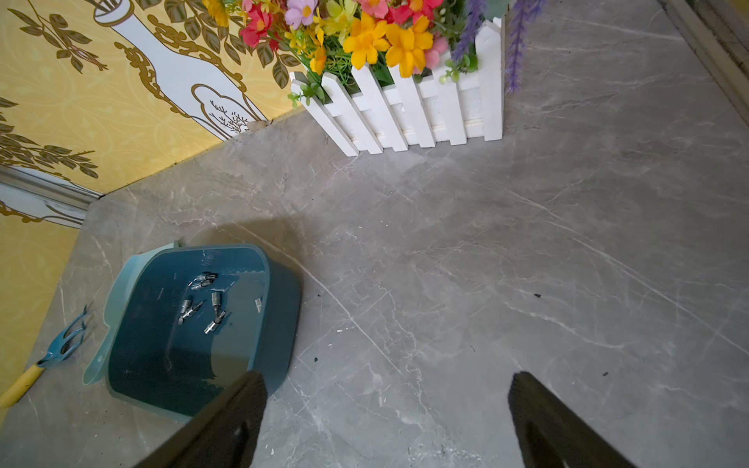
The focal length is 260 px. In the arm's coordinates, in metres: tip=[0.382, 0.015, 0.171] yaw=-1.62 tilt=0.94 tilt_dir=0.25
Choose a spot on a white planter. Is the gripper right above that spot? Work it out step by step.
White planter: pixel (425, 117)
Spot straight below the gripper: (455, 371)
Error right in the image: about 0.001 m
Error up in the image: about 0.230 m
Image right, in the arm's axes = (cos(yaw), sin(yaw)) = (cos(-1.62), sin(-1.62)) = (-0.049, -0.999)
Image up, in the arm's axes = (-sin(yaw), cos(yaw)) = (0.999, -0.049)
Move = error right * image right + error up * image up = 0.001 * (-0.049, -0.999) + 0.230 * (0.999, -0.049) = (0.230, -0.012) m
Goal = tip + move = (0.382, 0.015) + (0.230, -0.012) = (0.612, 0.003) m
Distance to move = sqrt(0.230^2 + (-0.012)^2) = 0.230 m
Lined up (within 0.02 m)? 0.230 >= 0.02, so no
